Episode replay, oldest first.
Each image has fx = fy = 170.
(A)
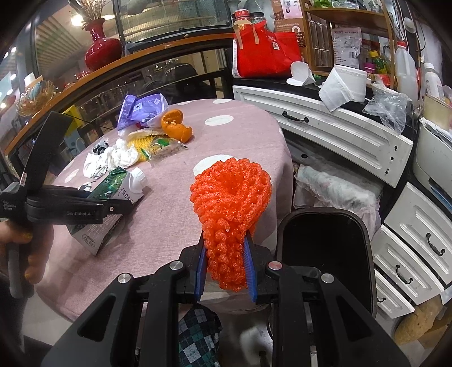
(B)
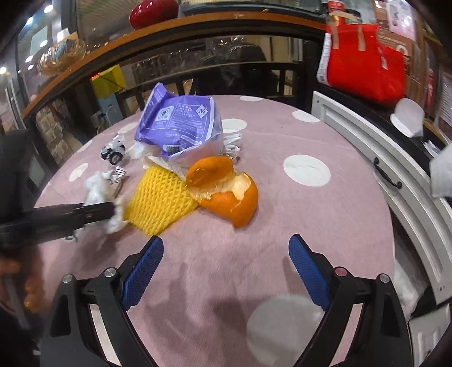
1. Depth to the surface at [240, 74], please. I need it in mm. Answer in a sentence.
The camera depth at the surface at [240, 74] is 958 millimetres.
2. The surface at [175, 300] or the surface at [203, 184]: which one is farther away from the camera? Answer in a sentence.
Comparing the surface at [203, 184] and the surface at [175, 300], the more distant object is the surface at [203, 184].
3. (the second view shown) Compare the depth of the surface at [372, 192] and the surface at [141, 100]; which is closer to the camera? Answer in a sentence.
Comparing the surface at [372, 192] and the surface at [141, 100], the smaller distance from the camera belongs to the surface at [372, 192].
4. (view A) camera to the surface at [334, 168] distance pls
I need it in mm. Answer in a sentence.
Looking through the camera, the surface at [334, 168] is about 563 millimetres away.
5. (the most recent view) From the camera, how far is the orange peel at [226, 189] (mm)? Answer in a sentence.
Seen from the camera, the orange peel at [226, 189] lies at a depth of 165 millimetres.
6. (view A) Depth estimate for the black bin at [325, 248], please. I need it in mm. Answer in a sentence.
As far as I can tell, the black bin at [325, 248] is 424 millimetres from the camera.
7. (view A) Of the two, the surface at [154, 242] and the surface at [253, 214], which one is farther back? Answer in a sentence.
Of the surface at [154, 242] and the surface at [253, 214], the more distant from the viewpoint is the surface at [154, 242].
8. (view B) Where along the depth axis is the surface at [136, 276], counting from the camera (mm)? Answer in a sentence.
The range from the camera to the surface at [136, 276] is 72 millimetres.
